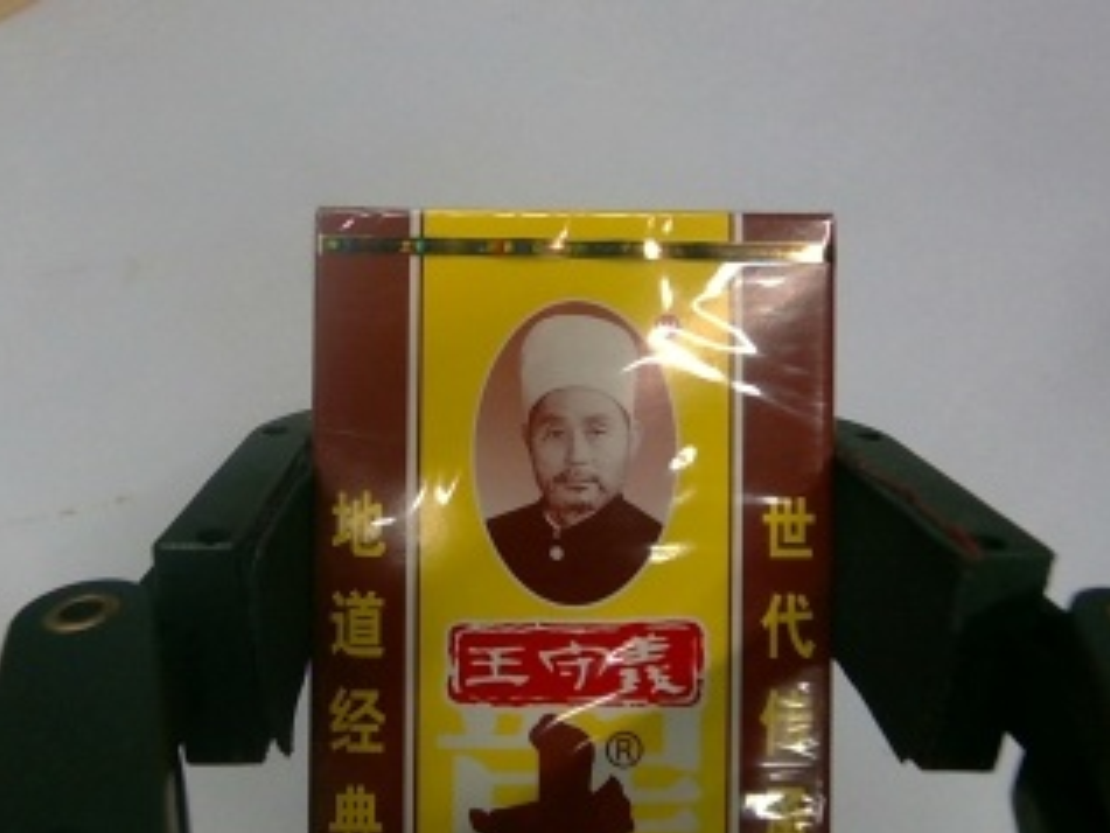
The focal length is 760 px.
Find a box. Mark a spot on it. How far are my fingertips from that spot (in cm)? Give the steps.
Where the fingertips would meet: pixel (551, 470), depth: about 11.4 cm
Box: pixel (572, 390), depth: about 7.6 cm
Forward = object depth - fingertip depth = 7.6 - 11.4 = -3.8 cm
Right of the fingertips: about -0.1 cm
Down from the fingertips: about -1.1 cm
Straight-line distance = sqrt(forward^2 + right^2 + down^2) = sqrt((-3.8)^2 + (-0.1)^2 + (-1.1)^2) = 4.0 cm
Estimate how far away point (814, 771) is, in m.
0.075
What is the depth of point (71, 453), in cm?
19.6
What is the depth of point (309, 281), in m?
0.213
